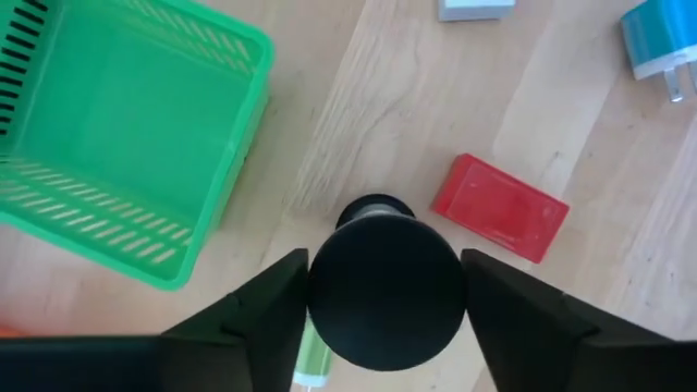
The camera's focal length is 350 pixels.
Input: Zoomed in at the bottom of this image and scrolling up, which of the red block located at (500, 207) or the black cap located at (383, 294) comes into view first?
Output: the black cap
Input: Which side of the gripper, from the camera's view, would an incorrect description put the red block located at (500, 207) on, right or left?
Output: left
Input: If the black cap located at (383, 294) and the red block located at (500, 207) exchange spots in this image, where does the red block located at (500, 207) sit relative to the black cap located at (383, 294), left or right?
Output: left
